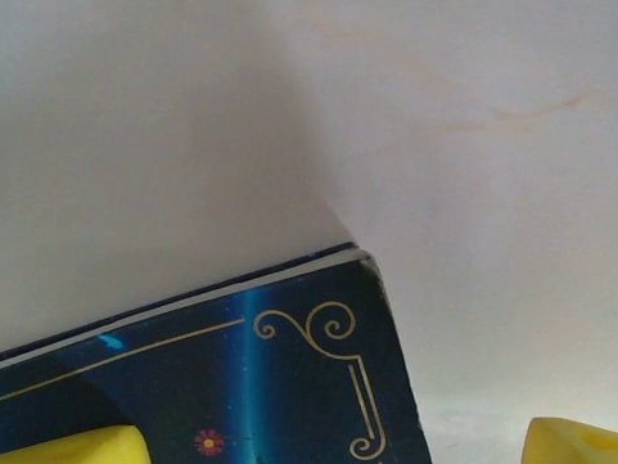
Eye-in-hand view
> If I'm looking through this camera, how far away is point column 333, row 176?
9 centimeters
> How far would I have to move to get from point column 174, row 199 to point column 544, row 363 in a straight line?
8 centimeters
> Find the distance between point column 246, row 115 and point column 48, row 130.
3 centimeters
> Estimate depth: point column 544, row 363.
10 centimeters
> Camera distance of point column 494, row 187?
9 centimeters
